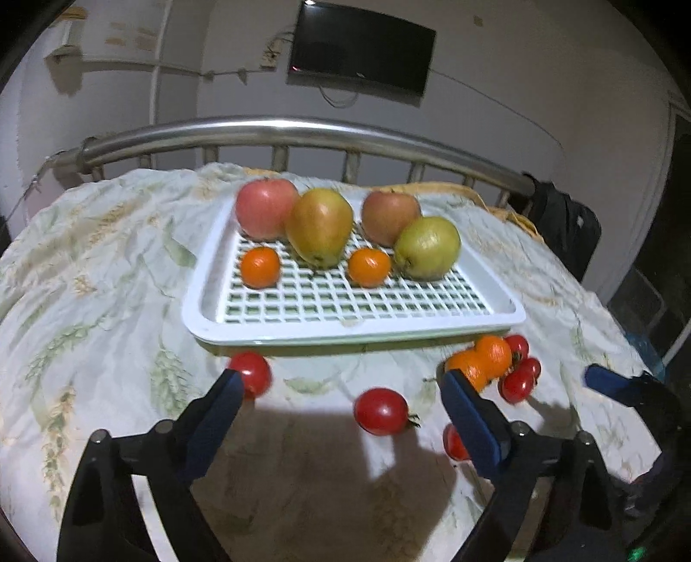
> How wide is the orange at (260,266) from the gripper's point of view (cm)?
The orange at (260,266): about 3.5 centimetres.
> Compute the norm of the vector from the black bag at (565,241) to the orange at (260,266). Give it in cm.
approx 87.9 centimetres
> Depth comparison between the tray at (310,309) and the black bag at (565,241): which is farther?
I'd go with the black bag.
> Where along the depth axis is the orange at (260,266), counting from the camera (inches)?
Close to 8.3 inches.
